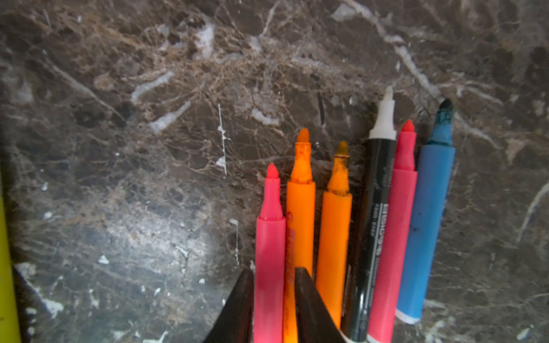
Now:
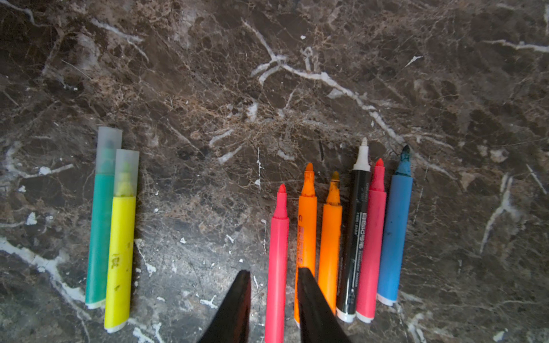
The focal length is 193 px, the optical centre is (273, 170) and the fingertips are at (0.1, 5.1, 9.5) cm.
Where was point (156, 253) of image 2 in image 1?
[59, 282]
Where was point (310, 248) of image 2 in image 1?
[306, 259]
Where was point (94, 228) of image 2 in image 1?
out of view
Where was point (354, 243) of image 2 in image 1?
[369, 248]
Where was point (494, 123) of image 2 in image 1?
out of view
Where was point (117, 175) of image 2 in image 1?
out of view
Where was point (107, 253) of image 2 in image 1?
out of view
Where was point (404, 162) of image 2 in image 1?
[443, 125]
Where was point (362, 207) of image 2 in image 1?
[384, 196]
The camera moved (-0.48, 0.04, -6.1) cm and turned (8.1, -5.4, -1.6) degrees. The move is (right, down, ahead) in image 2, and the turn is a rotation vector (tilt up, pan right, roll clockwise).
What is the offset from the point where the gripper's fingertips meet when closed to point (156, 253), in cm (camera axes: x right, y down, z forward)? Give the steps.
Match in image 1: (59, 282)
Lens distortion: small
With the camera's turn undone = (59, 282) rotated by (-8.1, 5.4, 1.6) degrees = (76, 302)
Shift in x = 76 - 156 = -80 px
Pixels from centre = 76 - 273 = -197 px
Depth = (focal length · move right - pixels from centre · move ahead) / shift = (193 · (-0.48) - (-197) · (-6.1)) / (-80) = (-92.64 - 1201.7) / (-80) = -1294.34 / (-80) = 16.2 cm
Right of the camera ≈ -9.9 cm
Down from the camera ≈ 6.5 cm
Offset = (right, down, depth) - fingertips = (-9.9, 6.5, 16.2) - (0.1, 5.1, 9.5) = (-10.0, 1.4, 6.7) cm
Would the fingertips close on that exact spot? no
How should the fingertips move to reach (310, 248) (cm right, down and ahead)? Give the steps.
Match in image 1: (306, 259)
Lens distortion: small
With the camera's turn undone = (306, 259) rotated by (-8.1, 5.4, 1.6) degrees = (325, 298)
Shift in y = 298 - 248 = 50 px
Pixels from centre = 298 - 170 = 128 px
Depth = (focal length · move down - pixels from centre · move ahead) / shift = (193 · 0.04 - 128 · (-6.1)) / 50 = (7.72 - (-780.8)) / 50 = 788.52 / 50 = 15.8 cm
Right of the camera ≈ 3.1 cm
Down from the camera ≈ 6.0 cm
Offset = (right, down, depth) - fingertips = (3.1, 6.0, 15.8) - (0.1, 5.1, 9.5) = (3.0, 0.9, 6.3) cm
Would the fingertips close on that exact spot? no
